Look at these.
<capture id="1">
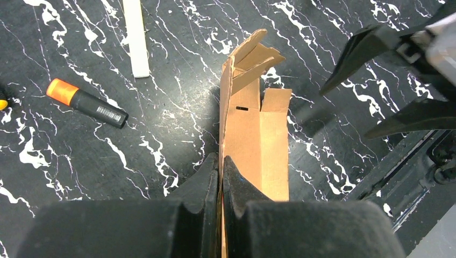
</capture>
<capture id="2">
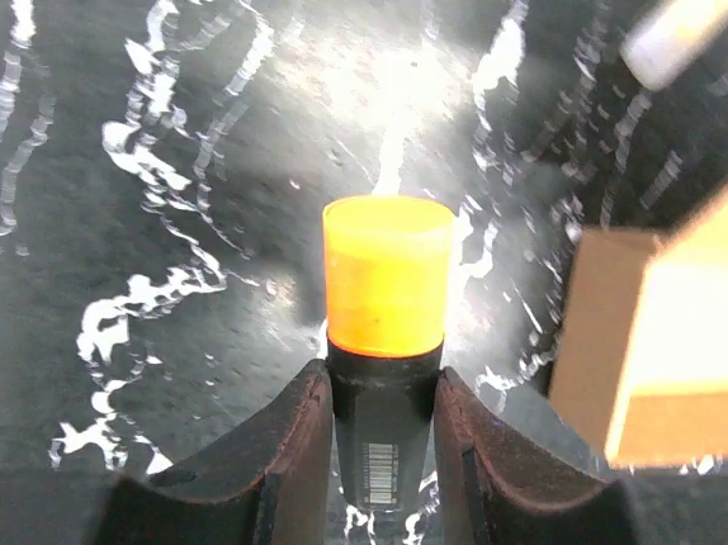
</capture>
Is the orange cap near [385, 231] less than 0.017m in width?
no
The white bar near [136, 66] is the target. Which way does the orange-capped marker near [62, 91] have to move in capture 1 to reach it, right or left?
right
